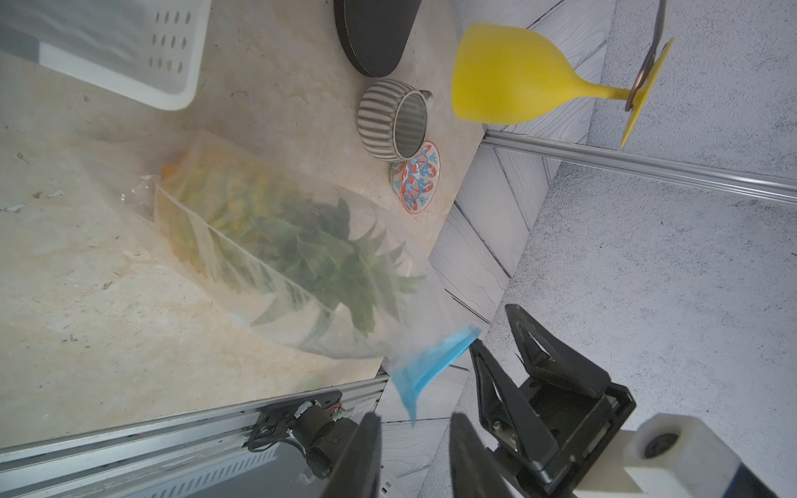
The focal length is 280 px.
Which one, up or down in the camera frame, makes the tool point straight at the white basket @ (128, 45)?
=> Up.
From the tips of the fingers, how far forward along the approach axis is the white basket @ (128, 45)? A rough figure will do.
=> About 20 centimetres.
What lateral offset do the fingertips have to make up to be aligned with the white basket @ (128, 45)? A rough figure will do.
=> 21 centimetres to the left.
